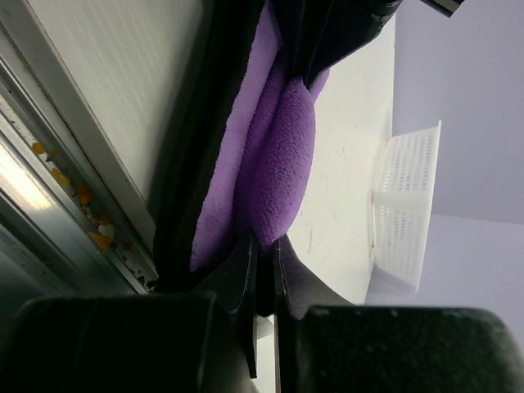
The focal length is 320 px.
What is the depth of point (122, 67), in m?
0.107
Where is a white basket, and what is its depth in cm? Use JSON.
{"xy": [403, 192], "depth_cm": 59.5}
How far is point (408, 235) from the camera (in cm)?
64.8
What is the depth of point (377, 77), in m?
0.536
